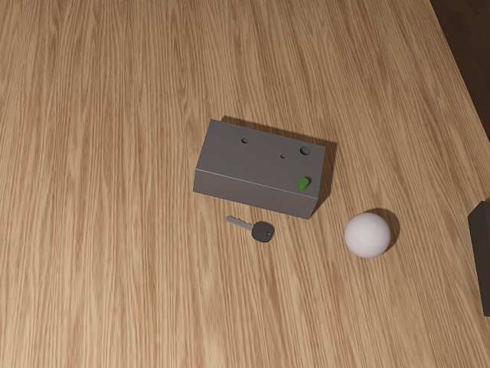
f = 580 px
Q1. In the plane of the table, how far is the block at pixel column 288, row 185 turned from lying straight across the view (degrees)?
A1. 11°.

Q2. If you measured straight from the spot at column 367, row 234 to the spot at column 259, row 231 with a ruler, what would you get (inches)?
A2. 3.9 inches.

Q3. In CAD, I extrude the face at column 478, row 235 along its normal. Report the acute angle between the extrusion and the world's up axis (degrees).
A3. 90°.

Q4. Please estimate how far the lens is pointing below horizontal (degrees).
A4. 55°.

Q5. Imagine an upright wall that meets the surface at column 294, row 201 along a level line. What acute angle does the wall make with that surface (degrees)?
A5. 0°.

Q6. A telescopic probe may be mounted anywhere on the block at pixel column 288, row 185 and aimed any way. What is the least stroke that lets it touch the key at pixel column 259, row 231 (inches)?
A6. 0.6 inches.

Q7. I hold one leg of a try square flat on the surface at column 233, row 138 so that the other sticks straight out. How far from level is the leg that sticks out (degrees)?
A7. 90°.

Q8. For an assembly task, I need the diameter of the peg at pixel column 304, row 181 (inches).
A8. 0.3 inches.

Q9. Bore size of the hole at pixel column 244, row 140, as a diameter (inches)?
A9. 0.3 inches.

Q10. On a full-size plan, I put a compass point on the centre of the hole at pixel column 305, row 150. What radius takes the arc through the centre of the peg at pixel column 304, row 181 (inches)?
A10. 1.7 inches.

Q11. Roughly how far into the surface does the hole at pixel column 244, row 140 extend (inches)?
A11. 0.3 inches.

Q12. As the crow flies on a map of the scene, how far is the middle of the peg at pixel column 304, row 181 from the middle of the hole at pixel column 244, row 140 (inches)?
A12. 2.9 inches.

